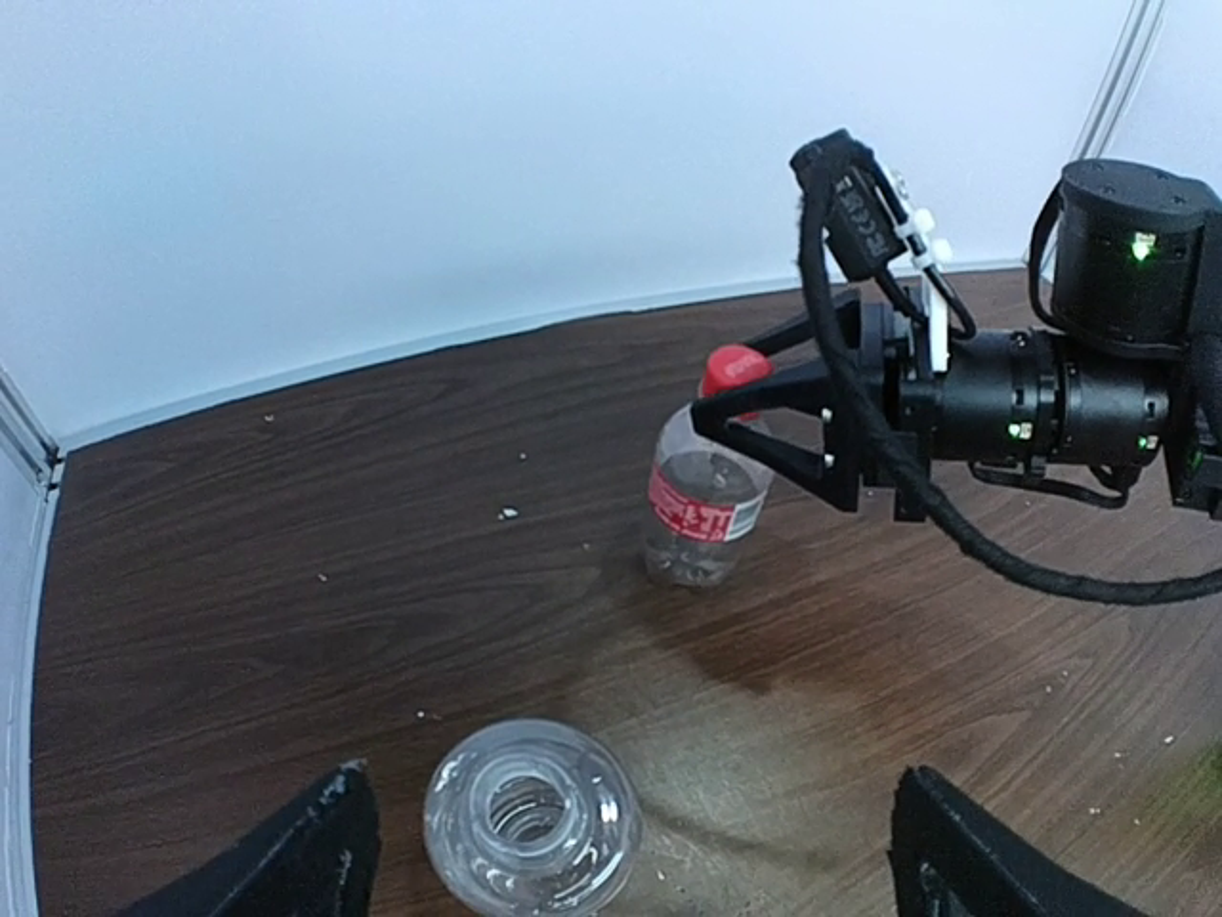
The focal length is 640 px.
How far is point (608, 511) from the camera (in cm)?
41.7
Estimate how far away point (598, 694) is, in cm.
34.0
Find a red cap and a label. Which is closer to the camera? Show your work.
Red cap: at (732, 367), depth ~ 27.6 cm
Label: at (697, 520), depth ~ 31.9 cm
Depths: 27.6 < 31.9
Answer: red cap
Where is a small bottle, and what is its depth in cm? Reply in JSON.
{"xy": [531, 816], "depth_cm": 15.9}
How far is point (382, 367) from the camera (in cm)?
48.3
